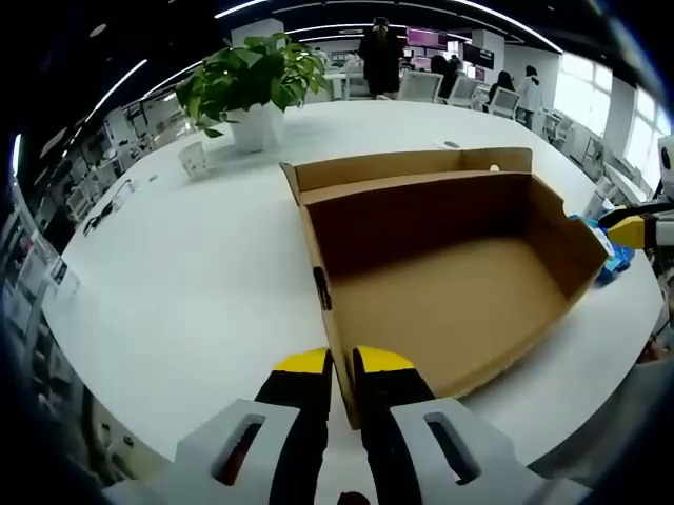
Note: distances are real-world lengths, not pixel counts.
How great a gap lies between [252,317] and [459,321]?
20.0 cm

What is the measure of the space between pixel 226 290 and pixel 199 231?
0.14m

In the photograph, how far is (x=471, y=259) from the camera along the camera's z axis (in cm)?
22.0

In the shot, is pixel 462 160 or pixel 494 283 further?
pixel 462 160

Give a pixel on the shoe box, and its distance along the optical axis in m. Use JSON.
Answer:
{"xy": [442, 274], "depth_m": 0.212}

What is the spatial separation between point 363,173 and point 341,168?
0.03 m

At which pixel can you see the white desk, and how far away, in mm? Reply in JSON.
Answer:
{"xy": [190, 294], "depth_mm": 224}

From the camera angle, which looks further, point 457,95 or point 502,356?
point 457,95

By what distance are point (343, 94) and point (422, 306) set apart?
323.4 cm

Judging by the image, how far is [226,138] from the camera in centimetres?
64.6

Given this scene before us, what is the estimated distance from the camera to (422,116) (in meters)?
0.65

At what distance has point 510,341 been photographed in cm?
15.5

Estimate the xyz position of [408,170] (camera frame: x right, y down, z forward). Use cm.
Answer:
(9.7, -12.2, 31.7)

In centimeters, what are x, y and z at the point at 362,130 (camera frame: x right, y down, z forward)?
(4.7, -31.8, 52.9)

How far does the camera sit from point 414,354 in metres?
0.16

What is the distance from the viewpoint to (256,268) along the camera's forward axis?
0.24 meters

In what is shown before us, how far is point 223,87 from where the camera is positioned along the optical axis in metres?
0.30

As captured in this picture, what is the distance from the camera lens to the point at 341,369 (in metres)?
0.09

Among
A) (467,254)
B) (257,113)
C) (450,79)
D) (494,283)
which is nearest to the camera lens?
(494,283)
